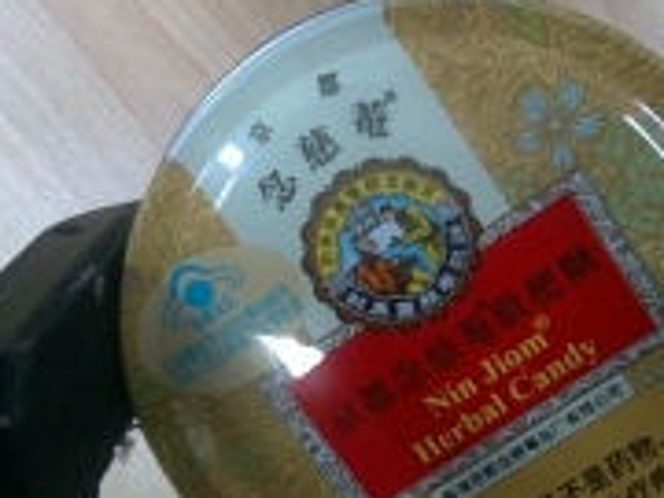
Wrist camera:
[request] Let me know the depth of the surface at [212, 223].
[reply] Around 7.8 centimetres.
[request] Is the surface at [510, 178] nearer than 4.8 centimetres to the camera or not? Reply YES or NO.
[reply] NO.
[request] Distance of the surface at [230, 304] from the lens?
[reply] Around 8.0 centimetres.
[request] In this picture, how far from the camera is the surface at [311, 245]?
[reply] Around 7.8 centimetres.
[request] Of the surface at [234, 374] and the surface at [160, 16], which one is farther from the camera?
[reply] The surface at [160, 16].
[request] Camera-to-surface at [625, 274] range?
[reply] Around 7.8 centimetres.
